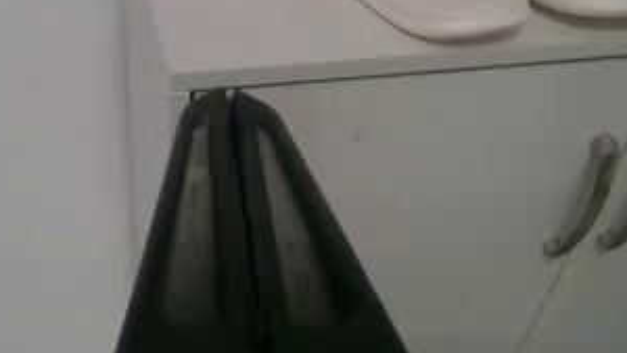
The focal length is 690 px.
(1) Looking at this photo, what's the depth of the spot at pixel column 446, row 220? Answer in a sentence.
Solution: The depth is 35.1 cm.
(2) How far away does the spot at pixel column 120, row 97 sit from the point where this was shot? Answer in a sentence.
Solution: It's 51.9 cm away.
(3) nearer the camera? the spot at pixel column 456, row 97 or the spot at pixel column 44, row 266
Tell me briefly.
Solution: Going with the spot at pixel column 456, row 97.
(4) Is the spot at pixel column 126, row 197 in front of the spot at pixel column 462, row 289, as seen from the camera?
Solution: no
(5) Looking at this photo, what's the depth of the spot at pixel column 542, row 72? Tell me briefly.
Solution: Maybe 30.6 cm.
